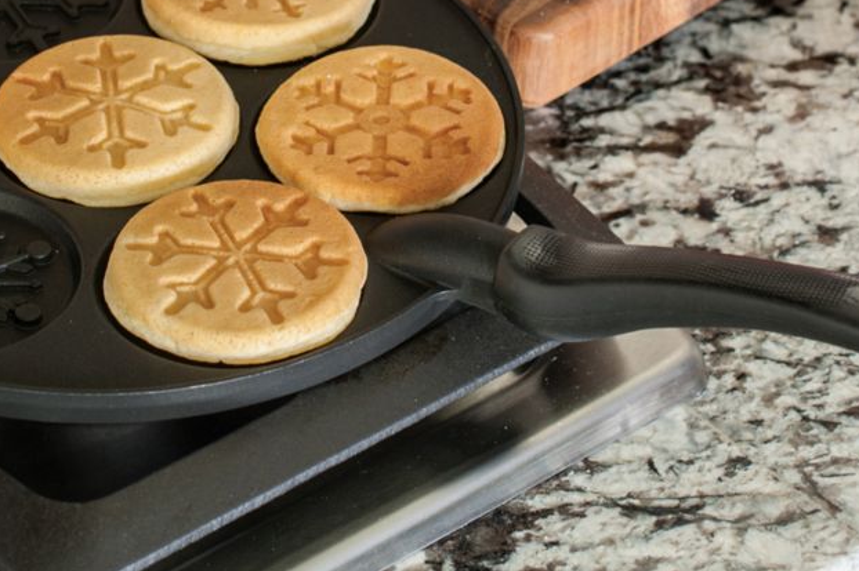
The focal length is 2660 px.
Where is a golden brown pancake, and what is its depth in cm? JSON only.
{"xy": [235, 273], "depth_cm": 75.5}
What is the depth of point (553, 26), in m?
0.884
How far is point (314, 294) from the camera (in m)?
0.748
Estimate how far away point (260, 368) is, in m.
0.737
